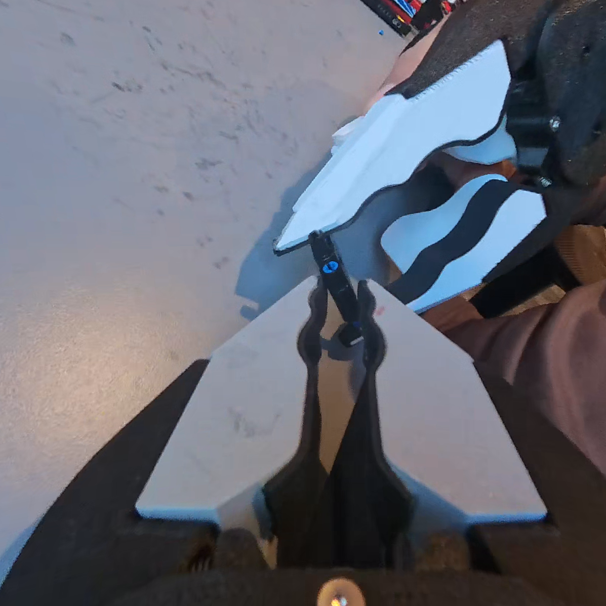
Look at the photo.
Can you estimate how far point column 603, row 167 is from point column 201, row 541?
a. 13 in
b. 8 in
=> b.
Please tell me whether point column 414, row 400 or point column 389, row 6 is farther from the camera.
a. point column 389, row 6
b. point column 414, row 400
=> a.
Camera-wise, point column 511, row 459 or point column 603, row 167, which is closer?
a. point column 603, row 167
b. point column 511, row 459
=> b.
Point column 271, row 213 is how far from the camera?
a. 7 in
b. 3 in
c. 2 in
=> a.
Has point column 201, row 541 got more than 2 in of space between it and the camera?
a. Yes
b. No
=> a.
